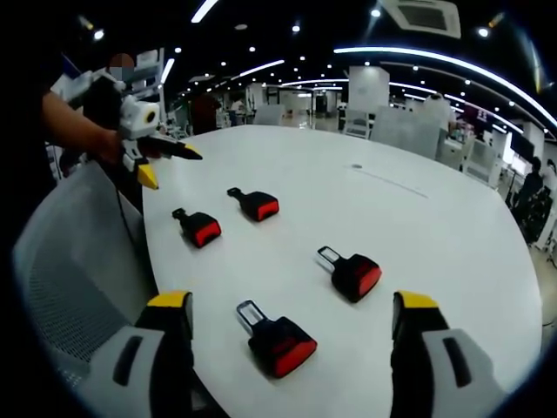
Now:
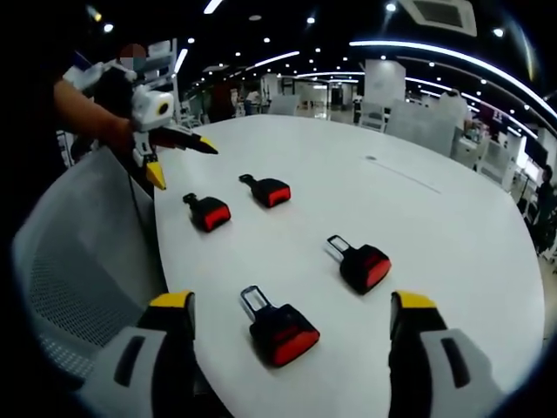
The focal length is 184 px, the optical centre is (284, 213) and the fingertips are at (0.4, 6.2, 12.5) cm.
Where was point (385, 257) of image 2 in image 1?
[375, 265]
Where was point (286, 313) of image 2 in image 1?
[283, 326]
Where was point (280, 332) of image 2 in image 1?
[278, 344]
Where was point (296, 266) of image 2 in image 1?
[288, 278]
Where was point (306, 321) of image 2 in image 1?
[303, 332]
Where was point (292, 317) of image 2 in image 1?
[289, 329]
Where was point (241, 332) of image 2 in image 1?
[240, 346]
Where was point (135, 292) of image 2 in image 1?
[127, 308]
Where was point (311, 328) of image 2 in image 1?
[308, 338]
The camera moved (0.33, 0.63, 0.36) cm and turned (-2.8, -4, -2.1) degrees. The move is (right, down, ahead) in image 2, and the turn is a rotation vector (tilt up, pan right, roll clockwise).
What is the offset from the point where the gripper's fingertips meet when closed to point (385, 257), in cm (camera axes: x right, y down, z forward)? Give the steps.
Match in image 1: (375, 265)
Lens distortion: too large to triangulate
Estimated depth ≈ 18.5 cm
Right of the camera ≈ 11.5 cm
Down from the camera ≈ 5.0 cm
From the fingertips = (right, down, depth) - fingertips = (11.5, 5.0, 18.5) - (0.4, 6.2, 12.5) = (11.1, -1.2, 6.0) cm
Between the fingers? no
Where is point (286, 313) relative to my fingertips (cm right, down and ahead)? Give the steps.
Match in image 1: (283, 326)
Lens distortion: too large to triangulate
Estimated depth ≈ 14.7 cm
Right of the camera ≈ 0.2 cm
Down from the camera ≈ 8.9 cm
From the fingertips = (right, down, depth) - fingertips = (0.2, 8.9, 14.7) - (0.4, 6.2, 12.5) = (-0.2, 2.7, 2.2) cm
Between the fingers? no
